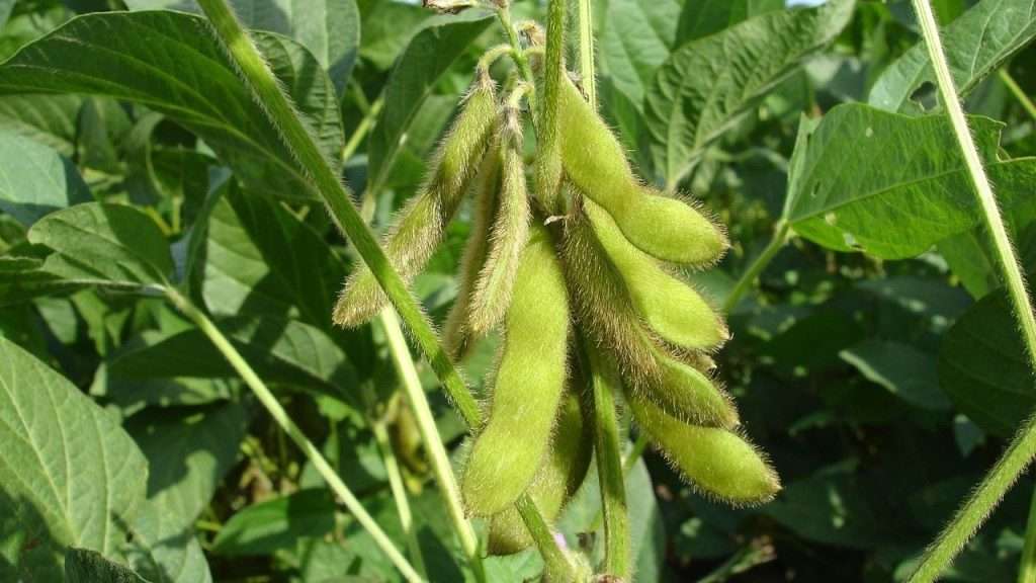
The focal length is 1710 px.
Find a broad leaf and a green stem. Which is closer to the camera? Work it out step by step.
Broad leaf: at (418, 86), depth: about 36.5 cm
Green stem: at (432, 439), depth: about 32.9 cm
Comparison: 32.9 < 36.5
Closer: green stem
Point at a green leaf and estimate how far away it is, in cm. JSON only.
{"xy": [257, 347], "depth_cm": 39.9}
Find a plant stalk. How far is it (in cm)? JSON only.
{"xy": [609, 469], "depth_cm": 28.8}
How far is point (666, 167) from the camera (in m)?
0.40
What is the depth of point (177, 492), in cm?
40.8
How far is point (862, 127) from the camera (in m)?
0.33
